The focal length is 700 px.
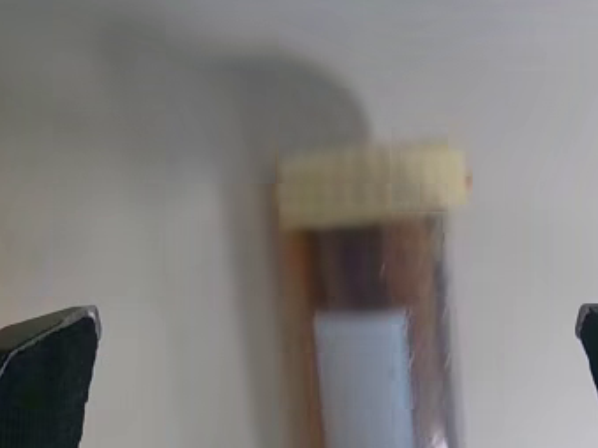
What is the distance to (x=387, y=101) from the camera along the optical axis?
0.520 ft

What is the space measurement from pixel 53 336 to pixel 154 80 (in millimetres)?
67

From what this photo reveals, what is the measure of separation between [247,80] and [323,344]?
0.184 feet

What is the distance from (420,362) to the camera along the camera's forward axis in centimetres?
13.8

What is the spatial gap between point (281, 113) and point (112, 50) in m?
0.036

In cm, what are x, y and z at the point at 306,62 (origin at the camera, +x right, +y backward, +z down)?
(0.2, -15.0, -3.4)

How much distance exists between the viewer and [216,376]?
143 mm

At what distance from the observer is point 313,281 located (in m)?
0.141

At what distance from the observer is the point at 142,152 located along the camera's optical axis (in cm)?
13.6

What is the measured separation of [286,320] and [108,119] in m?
0.055

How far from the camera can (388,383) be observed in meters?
0.136

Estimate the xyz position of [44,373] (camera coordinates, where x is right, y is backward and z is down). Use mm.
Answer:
(-30, -81, 18)

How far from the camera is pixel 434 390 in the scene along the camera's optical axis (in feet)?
0.460

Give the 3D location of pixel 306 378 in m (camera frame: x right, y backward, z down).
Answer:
(0.002, -0.151, 0.034)

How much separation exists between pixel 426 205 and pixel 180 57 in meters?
0.056

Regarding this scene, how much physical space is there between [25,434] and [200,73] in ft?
0.282

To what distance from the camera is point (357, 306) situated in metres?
0.134

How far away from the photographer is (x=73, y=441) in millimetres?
87
